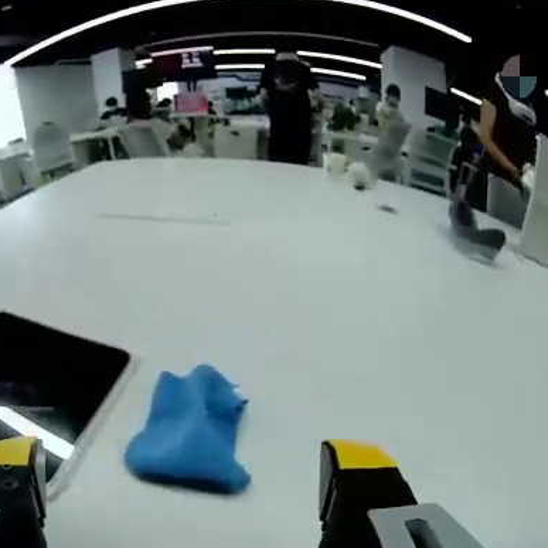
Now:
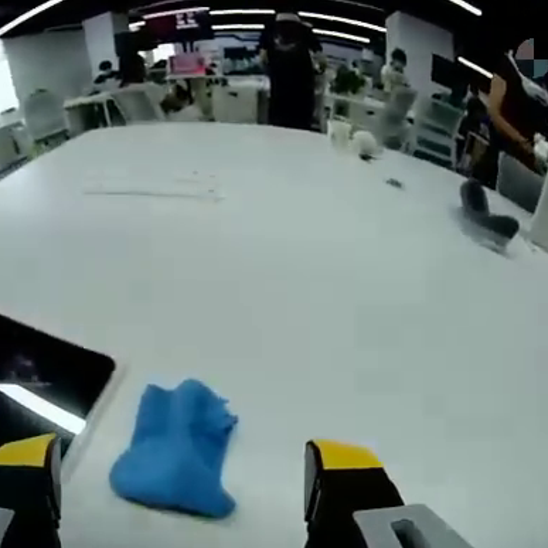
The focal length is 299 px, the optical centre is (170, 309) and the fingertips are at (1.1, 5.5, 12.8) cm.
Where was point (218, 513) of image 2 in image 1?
[233, 485]
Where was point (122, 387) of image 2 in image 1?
[136, 376]
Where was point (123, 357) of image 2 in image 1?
[138, 351]
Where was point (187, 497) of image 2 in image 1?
[202, 471]
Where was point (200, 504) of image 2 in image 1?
[215, 476]
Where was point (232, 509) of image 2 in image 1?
[247, 482]
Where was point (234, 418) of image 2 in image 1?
[244, 400]
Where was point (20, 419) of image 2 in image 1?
[30, 408]
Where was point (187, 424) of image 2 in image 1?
[200, 405]
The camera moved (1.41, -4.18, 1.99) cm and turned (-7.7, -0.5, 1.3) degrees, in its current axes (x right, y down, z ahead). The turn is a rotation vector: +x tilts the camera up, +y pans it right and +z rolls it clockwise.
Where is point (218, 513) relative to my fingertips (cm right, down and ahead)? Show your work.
Match in image 1: (233, 485)
Lens distortion: too large to triangulate
Depth ≈ 15.7 cm
Right of the camera ≈ 3.1 cm
Down from the camera ≈ 13.1 cm
From the fingertips = (right, down, depth) - fingertips = (3.1, 13.1, 15.7) - (1.1, 5.5, 12.8) = (2.0, 7.6, 2.9) cm
Between the fingers? no
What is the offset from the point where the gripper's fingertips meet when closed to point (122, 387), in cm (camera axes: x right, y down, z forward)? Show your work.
Match in image 1: (136, 376)
Lens distortion: small
Without the rotation = (136, 376) rotated by (7.7, 0.5, -1.3) degrees = (140, 335)
Shift in y = 335 - 387 = -52 px
Pixels from centre = 335 - 309 = 26 px
Depth = (focal length * move down - pixels from centre * move ahead) / shift = (299 * (-4.18) - 26 * 1.99) / (-52) = (-1249.82 - 51.74) / (-52) = -1301.56 / (-52) = 25.0 cm
Right of the camera ≈ -4.1 cm
Down from the camera ≈ 6.8 cm
From the fingertips = (right, down, depth) - fingertips = (-4.1, 6.8, 25.0) - (1.1, 5.5, 12.8) = (-5.2, 1.3, 12.2) cm
Between the fingers? no
